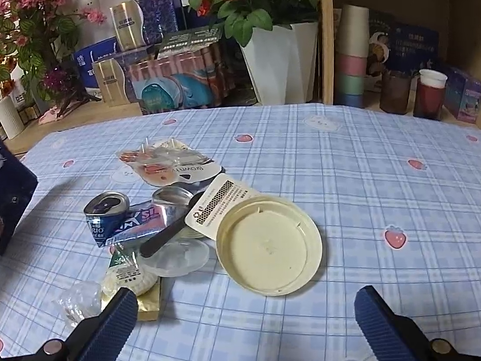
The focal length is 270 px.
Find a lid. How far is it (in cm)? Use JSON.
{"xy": [269, 245], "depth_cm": 24.2}
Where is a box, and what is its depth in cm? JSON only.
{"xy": [463, 89], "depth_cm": 43.8}
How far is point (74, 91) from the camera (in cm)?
83.7
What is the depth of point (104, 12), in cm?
69.7
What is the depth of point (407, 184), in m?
0.30
